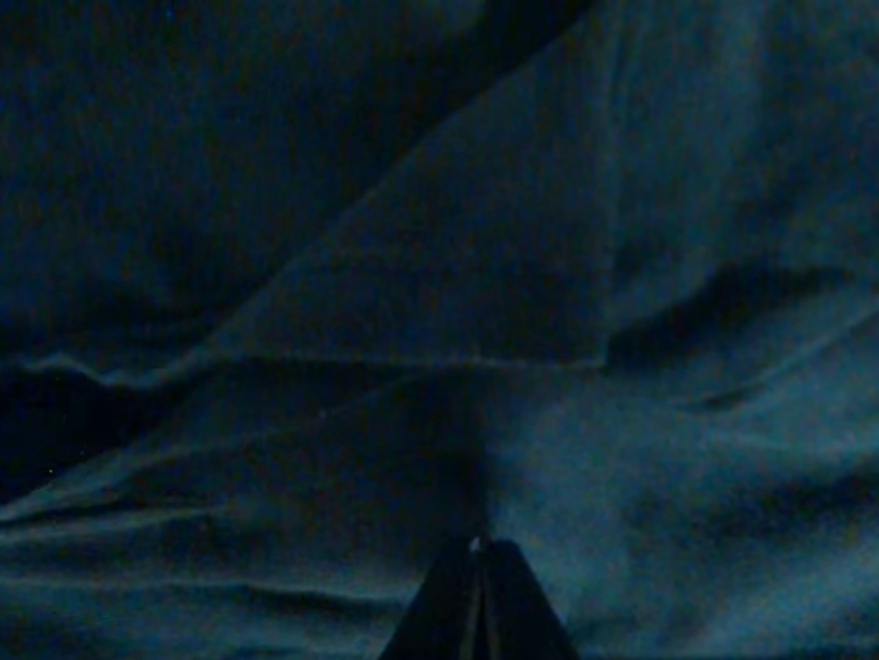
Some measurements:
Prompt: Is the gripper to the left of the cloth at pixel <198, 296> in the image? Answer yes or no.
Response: No.

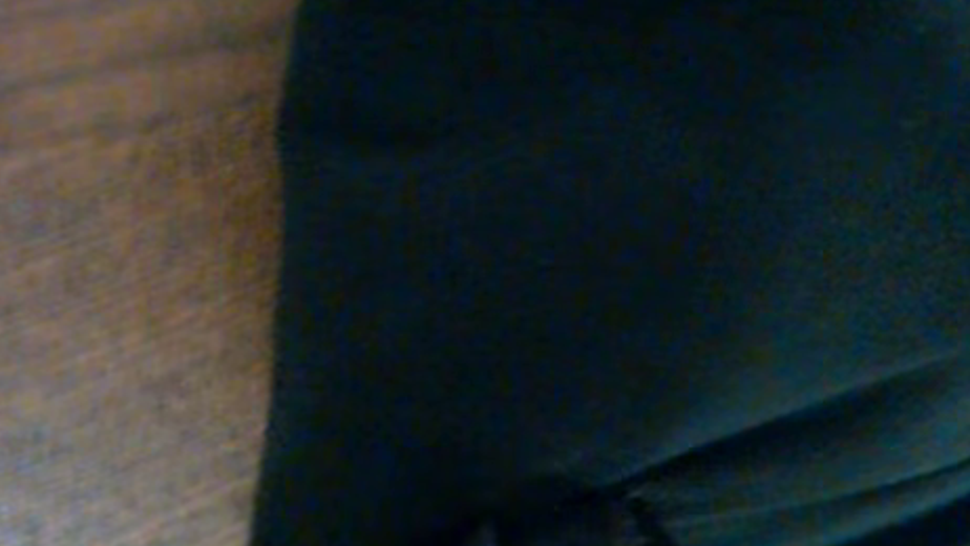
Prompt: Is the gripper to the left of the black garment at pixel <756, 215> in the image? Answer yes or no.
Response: Yes.

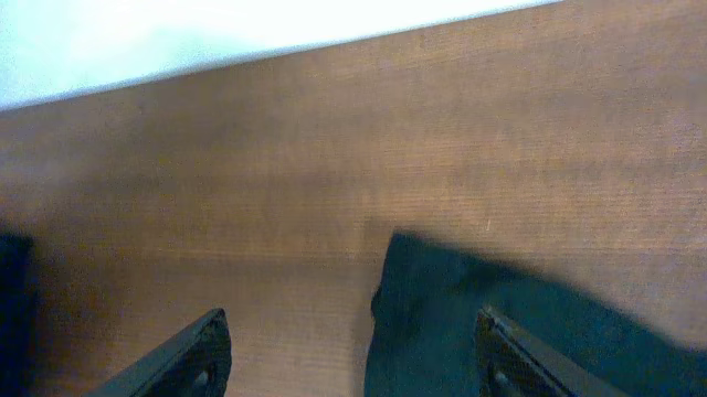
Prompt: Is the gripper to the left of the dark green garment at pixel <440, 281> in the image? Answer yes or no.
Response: Yes.

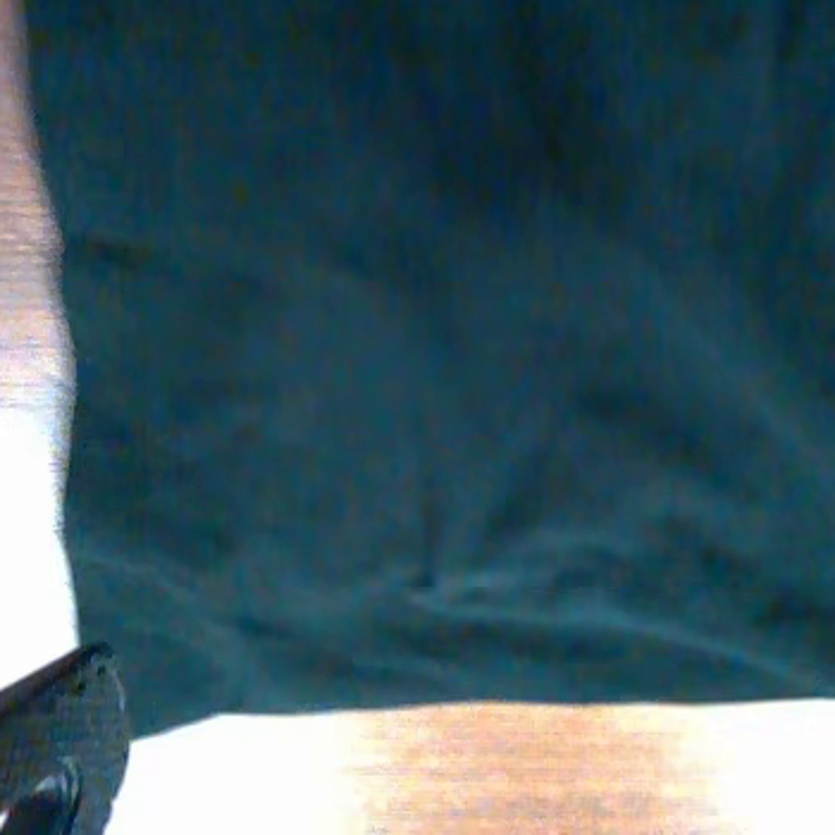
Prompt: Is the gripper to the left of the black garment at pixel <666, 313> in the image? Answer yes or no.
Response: Yes.

